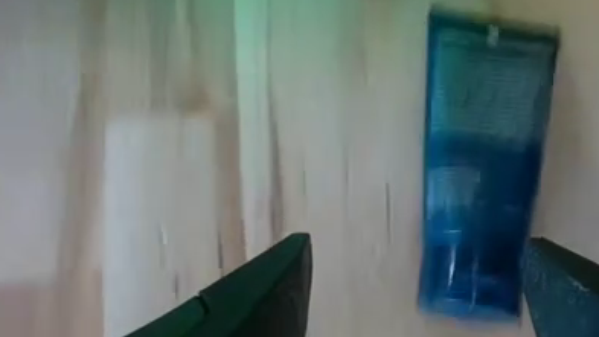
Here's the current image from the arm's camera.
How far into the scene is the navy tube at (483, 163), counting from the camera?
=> 13.2 centimetres
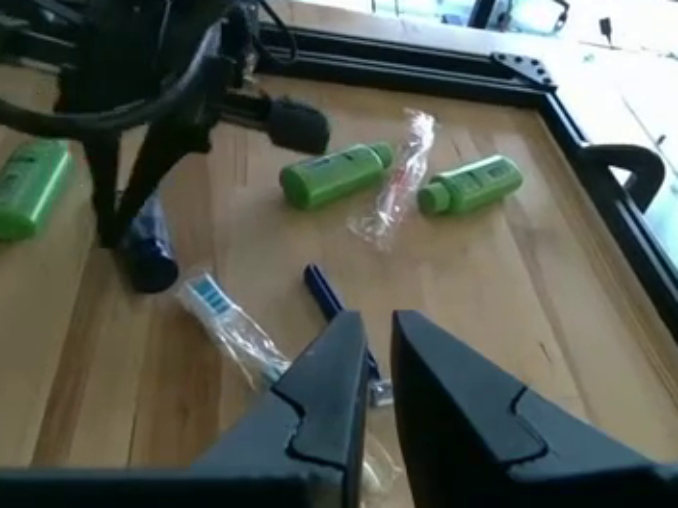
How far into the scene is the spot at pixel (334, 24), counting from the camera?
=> 69.7 centimetres
